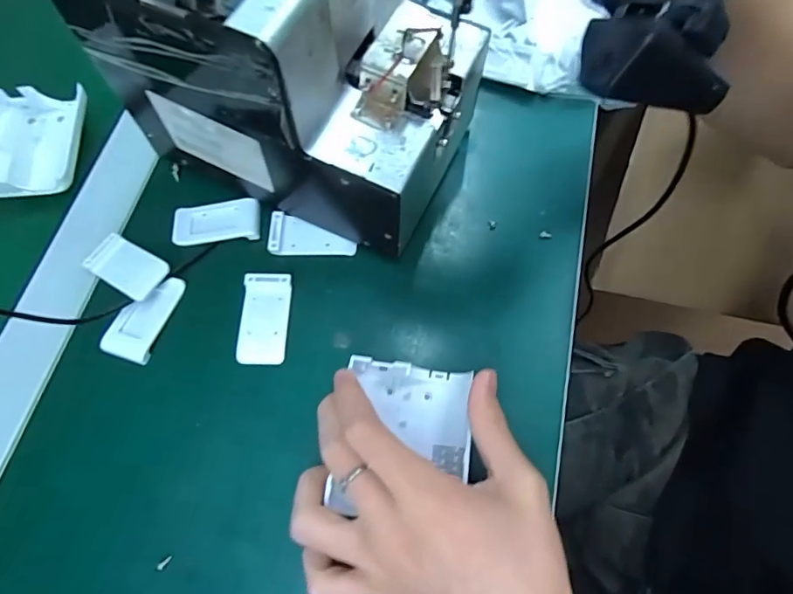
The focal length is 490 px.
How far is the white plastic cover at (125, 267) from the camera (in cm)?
30.7
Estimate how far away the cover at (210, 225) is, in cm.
32.1
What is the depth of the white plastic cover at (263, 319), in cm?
29.7
